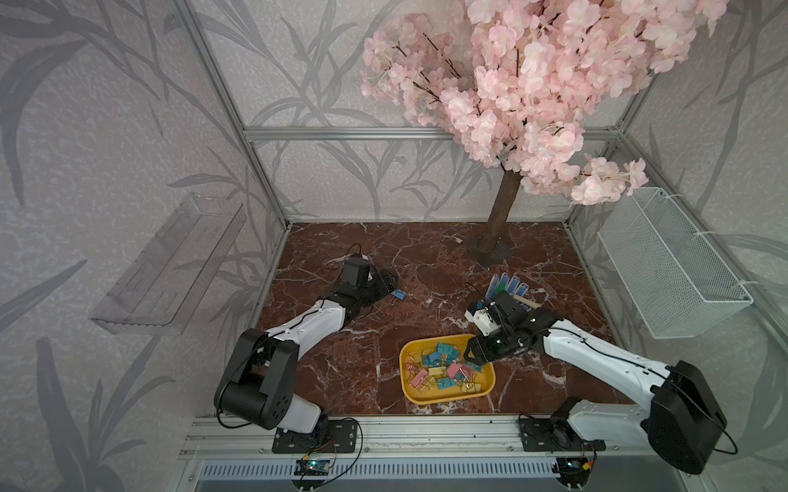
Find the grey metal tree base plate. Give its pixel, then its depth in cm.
(487, 246), 109.7 cm
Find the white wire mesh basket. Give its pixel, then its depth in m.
(686, 293), 0.611 m
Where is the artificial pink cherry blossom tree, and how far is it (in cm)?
(507, 85), 48.1 cm
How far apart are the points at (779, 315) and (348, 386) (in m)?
0.932
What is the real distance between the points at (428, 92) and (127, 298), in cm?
71.7
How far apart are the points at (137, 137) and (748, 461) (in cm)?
142.3
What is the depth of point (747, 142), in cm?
62.2
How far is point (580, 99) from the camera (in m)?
0.541
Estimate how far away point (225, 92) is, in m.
0.850
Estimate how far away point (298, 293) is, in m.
1.040
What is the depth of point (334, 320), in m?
0.616
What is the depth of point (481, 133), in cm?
53.5
